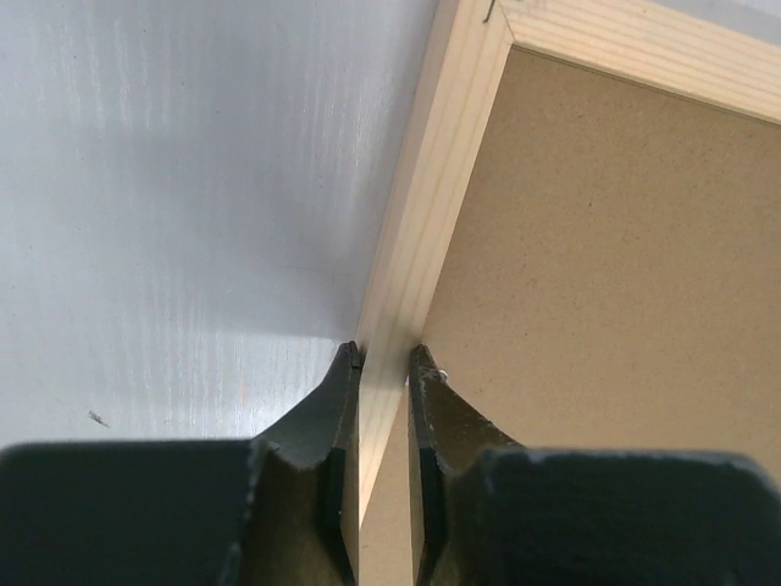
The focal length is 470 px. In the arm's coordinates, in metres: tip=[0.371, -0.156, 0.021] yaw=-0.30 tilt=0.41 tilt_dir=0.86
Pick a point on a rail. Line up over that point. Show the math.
Rail: at (415, 208)
Spot straight below the gripper: (380, 363)
Error right in the picture ≈ 0.011 m
Error up in the picture ≈ 0.050 m
Picture right, in the arm's axes = (cos(yaw), sin(yaw)) = (cos(-0.30), sin(-0.30)) = (0.955, -0.296)
Picture up, in the arm's axes = (-sin(yaw), cos(yaw)) = (0.296, 0.955)
Move = error right · picture right + error up · picture up = 0.011 · (0.955, -0.296) + 0.050 · (0.296, 0.955) = (0.025, 0.044) m
Target = tip + move = (0.371, -0.156) + (0.025, 0.044) = (0.396, -0.112) m
Length of the move = √(0.025² + 0.044²) = 0.051 m
Lined up before moving (within 0.02 m)? 0.051 ≥ 0.02, so no
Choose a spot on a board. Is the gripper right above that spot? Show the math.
Board: at (610, 244)
Spot straight below the gripper: (380, 363)
Error right in the picture ≈ 0.079 m
Error up in the picture ≈ 0.034 m
Picture right, in the arm's axes = (cos(yaw), sin(yaw)) = (cos(-0.30), sin(-0.30)) = (0.955, -0.296)
Picture up, in the arm's axes = (-sin(yaw), cos(yaw)) = (0.296, 0.955)
Move = error right · picture right + error up · picture up = 0.079 · (0.955, -0.296) + 0.034 · (0.296, 0.955) = (0.086, 0.009) m
Target = tip + move = (0.371, -0.156) + (0.086, 0.009) = (0.457, -0.147) m
Length of the move = √(0.086² + 0.009²) = 0.086 m
Lined up (within 0.02 m)? 0.086 ≥ 0.02, so no
